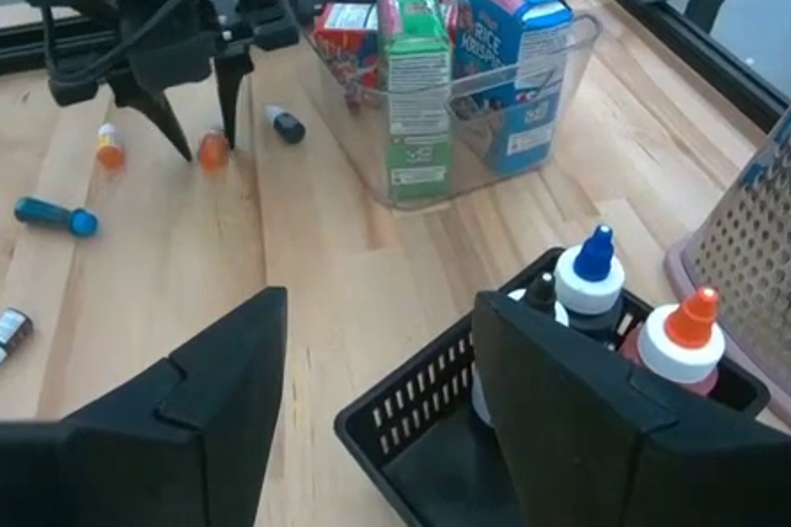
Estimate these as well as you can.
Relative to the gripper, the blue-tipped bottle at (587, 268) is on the right.
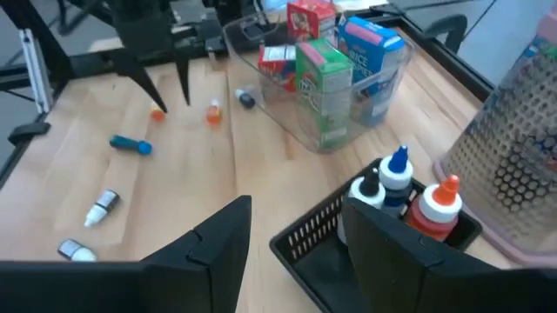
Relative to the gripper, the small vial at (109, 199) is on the left.
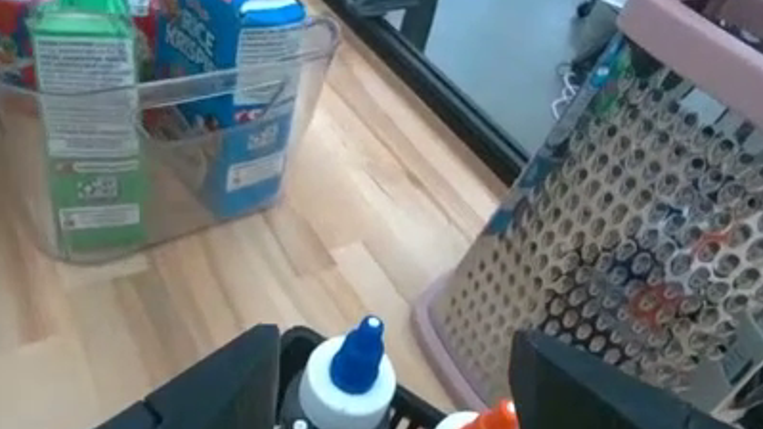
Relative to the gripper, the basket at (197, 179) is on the left.
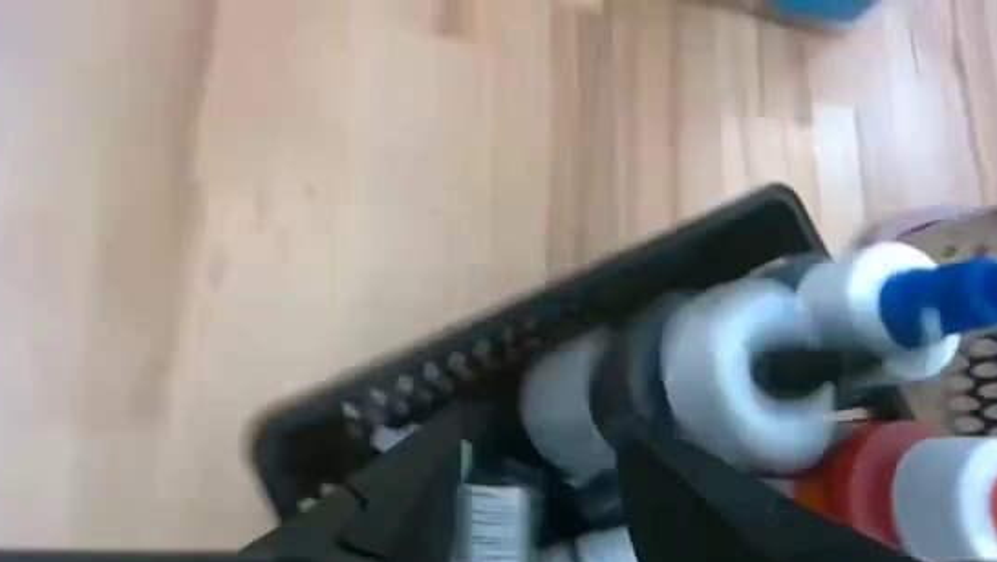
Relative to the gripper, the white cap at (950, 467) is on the right.
